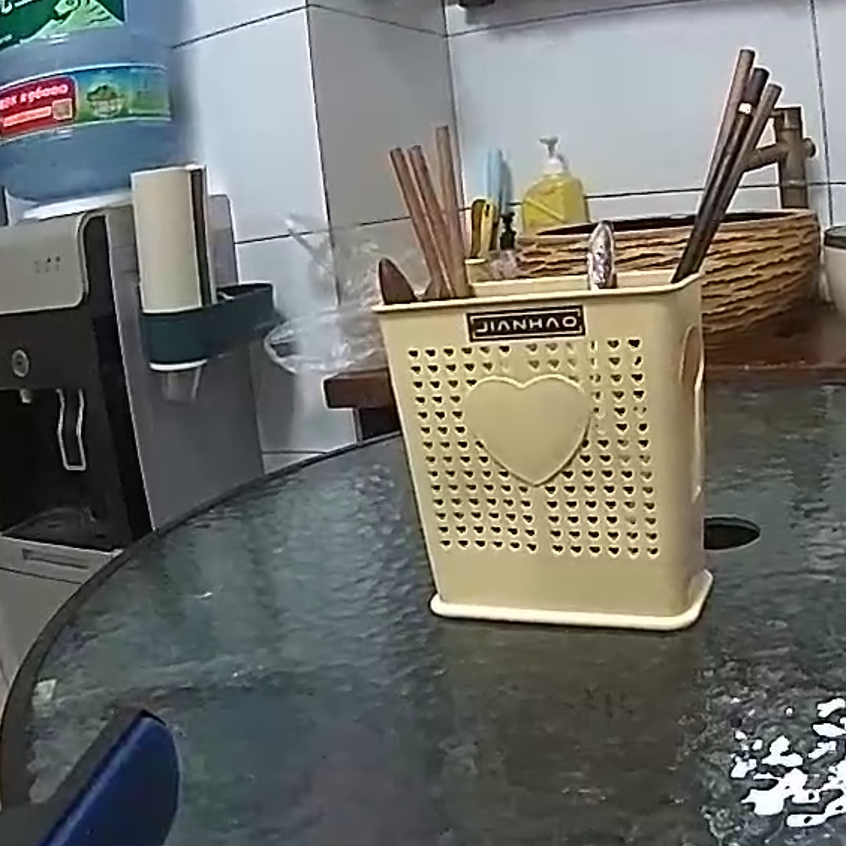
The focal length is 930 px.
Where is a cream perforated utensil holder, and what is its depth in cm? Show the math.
Position in the image: (545, 400)
Edge pixels: (537, 279), (560, 623)
Size in the image = √((560 - 537)² + (623 - 279)²) = 345 px
True size ≈ 16.1 cm
Depth = focal length · true size / size in the image = 930 · 16.1 / 345 = 43.4 cm
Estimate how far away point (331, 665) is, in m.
0.417
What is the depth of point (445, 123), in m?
1.433
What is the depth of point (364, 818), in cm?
30.2
